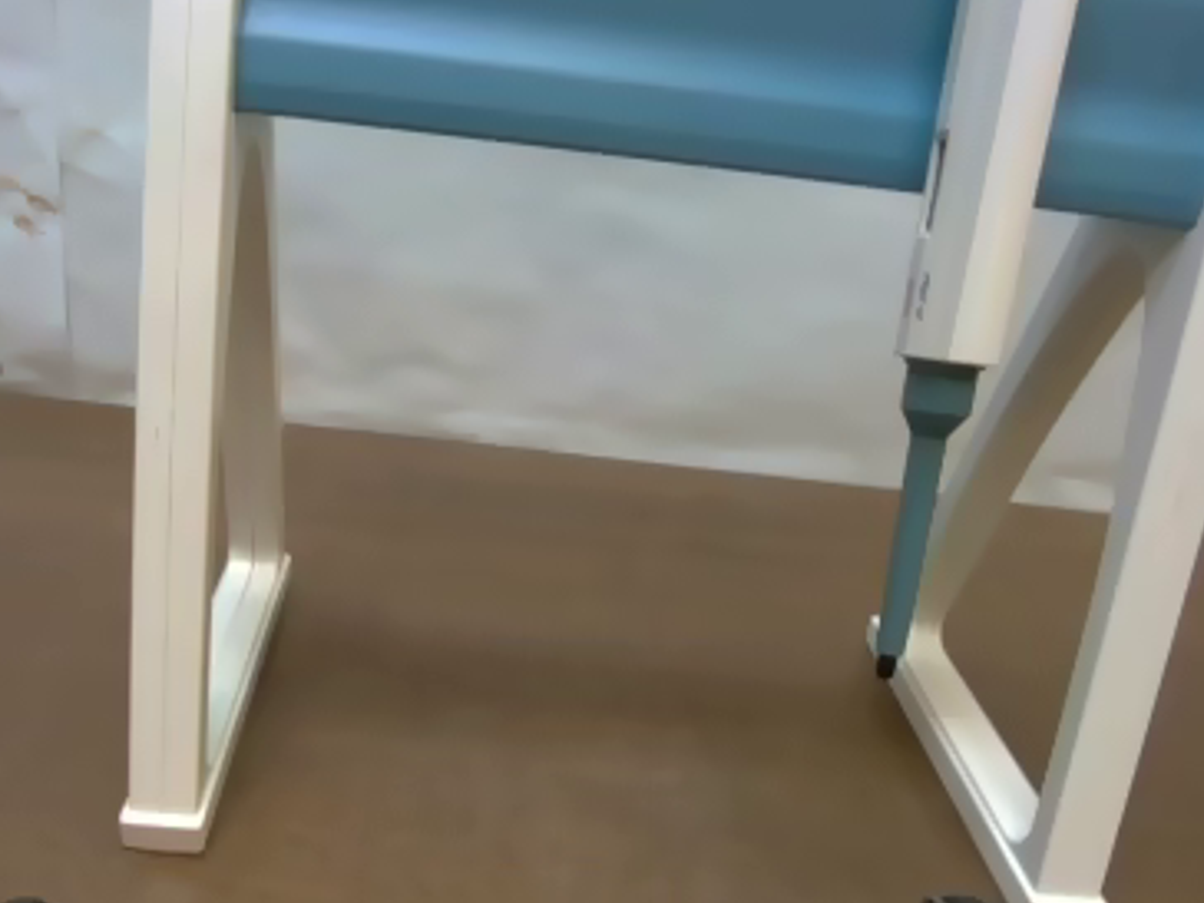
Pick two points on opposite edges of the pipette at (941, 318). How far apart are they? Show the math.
True size ≈ 2.6 cm
Opposite edges: (905, 311), (1006, 332)
Size in the image = √((1006 - 905)² + (332 - 311)²) = 103 px
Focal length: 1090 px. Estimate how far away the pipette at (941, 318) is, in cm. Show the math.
Distance from the camera = focal length × true size / size in the image = 1090 × 2.6 / 103 = 27.5 cm
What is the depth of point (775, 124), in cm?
27.9
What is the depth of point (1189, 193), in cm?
28.6
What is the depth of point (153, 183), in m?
0.276
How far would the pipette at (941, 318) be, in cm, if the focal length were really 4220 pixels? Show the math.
Distance from the camera = focal length × true size / size in the image = 4220 × 2.6 / 103 = 106.5 cm
